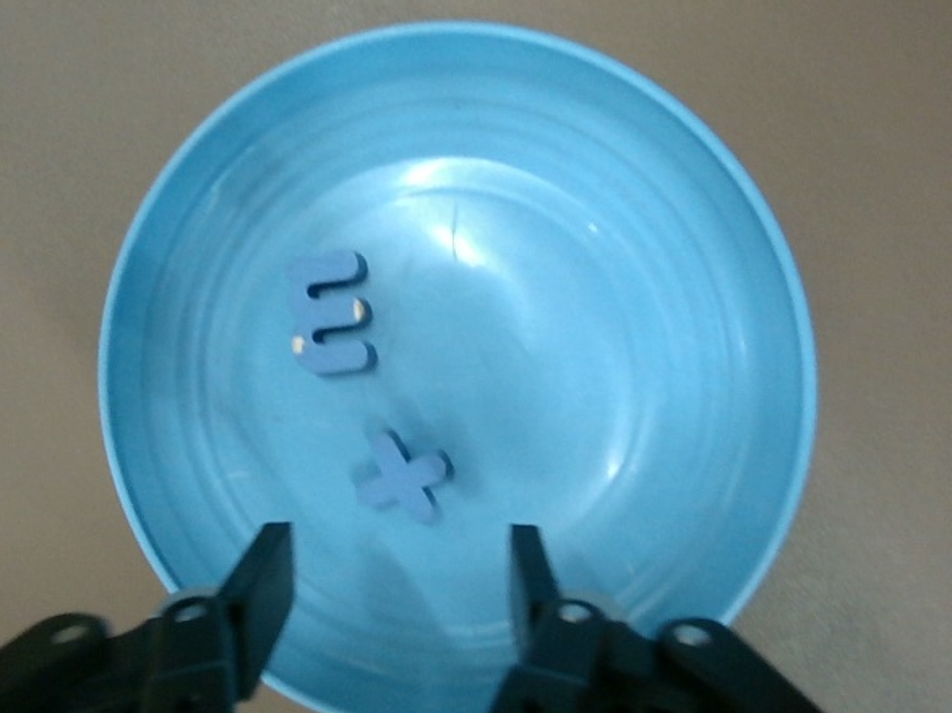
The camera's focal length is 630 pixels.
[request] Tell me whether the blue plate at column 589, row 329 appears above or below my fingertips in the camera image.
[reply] above
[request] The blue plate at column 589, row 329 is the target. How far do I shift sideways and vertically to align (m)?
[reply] 0.055 m to the right; 0.063 m up
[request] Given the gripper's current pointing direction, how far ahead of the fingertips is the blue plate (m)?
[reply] 0.026 m
